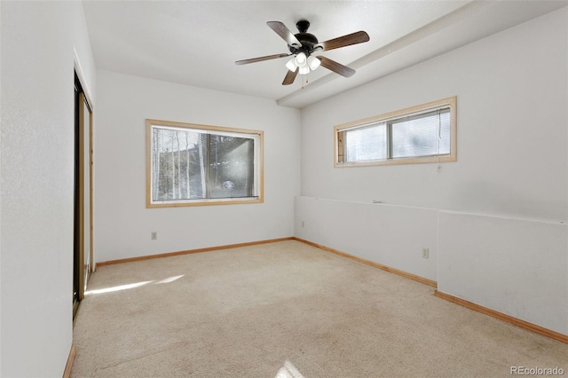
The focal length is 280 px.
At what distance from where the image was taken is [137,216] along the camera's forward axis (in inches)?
162

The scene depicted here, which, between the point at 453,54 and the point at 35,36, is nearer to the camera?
the point at 35,36

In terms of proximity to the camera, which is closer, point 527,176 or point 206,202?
point 527,176

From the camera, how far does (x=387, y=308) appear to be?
2.61 meters

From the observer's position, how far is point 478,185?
9.50 ft

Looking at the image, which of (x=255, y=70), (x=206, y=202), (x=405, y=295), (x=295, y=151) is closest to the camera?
(x=405, y=295)

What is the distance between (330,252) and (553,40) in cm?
358

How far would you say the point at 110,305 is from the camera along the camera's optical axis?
2650mm

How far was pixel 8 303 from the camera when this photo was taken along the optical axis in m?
0.85

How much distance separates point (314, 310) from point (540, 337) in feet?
5.70

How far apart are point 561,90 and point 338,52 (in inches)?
82.8

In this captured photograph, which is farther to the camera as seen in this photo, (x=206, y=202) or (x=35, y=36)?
(x=206, y=202)

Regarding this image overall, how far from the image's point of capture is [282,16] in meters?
2.60

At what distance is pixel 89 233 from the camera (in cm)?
337

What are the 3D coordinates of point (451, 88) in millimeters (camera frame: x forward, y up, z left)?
(3139, 1132, -1880)

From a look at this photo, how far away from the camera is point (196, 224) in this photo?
4590 millimetres

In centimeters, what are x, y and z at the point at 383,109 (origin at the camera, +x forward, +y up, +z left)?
(394, 112, -141)

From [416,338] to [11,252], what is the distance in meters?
2.41

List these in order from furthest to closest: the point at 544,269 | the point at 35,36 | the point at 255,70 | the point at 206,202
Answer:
the point at 206,202
the point at 255,70
the point at 544,269
the point at 35,36

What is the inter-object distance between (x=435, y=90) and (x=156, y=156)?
13.1 feet

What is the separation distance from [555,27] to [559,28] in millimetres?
36

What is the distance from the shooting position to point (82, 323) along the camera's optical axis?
231 cm

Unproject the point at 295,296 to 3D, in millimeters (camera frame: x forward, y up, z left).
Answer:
(2869, -1108, -123)
